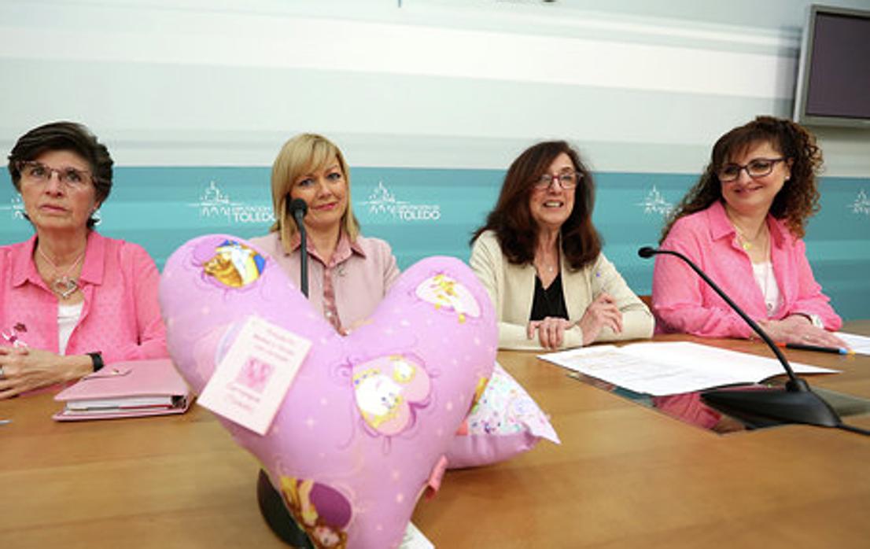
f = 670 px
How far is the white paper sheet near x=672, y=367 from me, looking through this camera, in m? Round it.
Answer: Roughly 1.08 m from the viewpoint.
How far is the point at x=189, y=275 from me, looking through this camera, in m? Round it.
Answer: Roughly 0.57 m from the viewpoint.
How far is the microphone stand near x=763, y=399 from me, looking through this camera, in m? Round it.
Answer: Roughly 0.87 m from the viewpoint.
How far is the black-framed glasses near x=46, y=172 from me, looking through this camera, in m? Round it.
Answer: Roughly 1.25 m from the viewpoint.
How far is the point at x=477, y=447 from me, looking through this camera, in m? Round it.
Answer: Roughly 0.69 m from the viewpoint.
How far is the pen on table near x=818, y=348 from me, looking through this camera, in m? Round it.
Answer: Roughly 1.25 m from the viewpoint.
